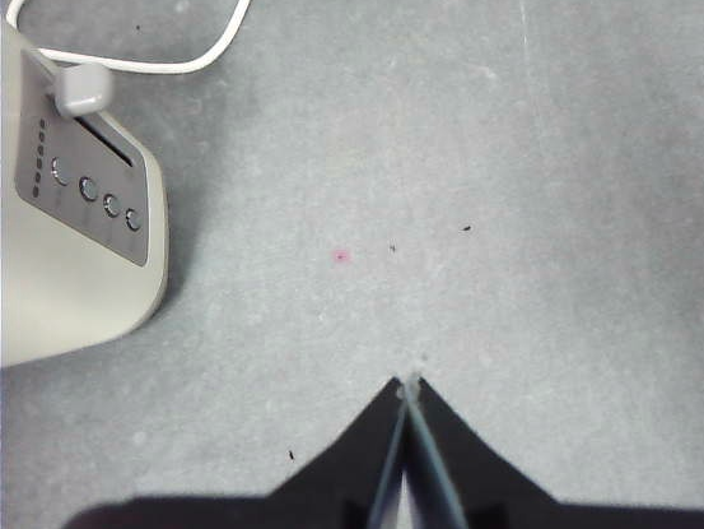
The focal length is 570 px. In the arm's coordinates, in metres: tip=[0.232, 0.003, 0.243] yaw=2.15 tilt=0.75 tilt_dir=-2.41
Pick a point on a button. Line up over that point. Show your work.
Button: pixel (83, 91)
Spot straight below the gripper: (467, 454)
Gap right in the picture ≈ -0.178 m
Gap up in the picture ≈ 0.162 m
Picture right, in the arm's axes = (cos(yaw), sin(yaw)) = (cos(2.15), sin(2.15)) = (-0.547, 0.837)
Picture up, in the arm's axes = (-sin(yaw), cos(yaw)) = (-0.837, -0.547)
Move = gap right · picture right + gap up · picture up = -0.178 · (-0.547, 0.837) + 0.162 · (-0.837, -0.547) = (-0.038, -0.238) m
Target = tip + move = (0.232, 0.003) + (-0.038, -0.238) = (0.194, -0.235) m
Length of the move = √((-0.038)² + (-0.238)²) = 0.241 m
Lined up to begin with (within 0.02 m)? 0.241 ≥ 0.02, so no
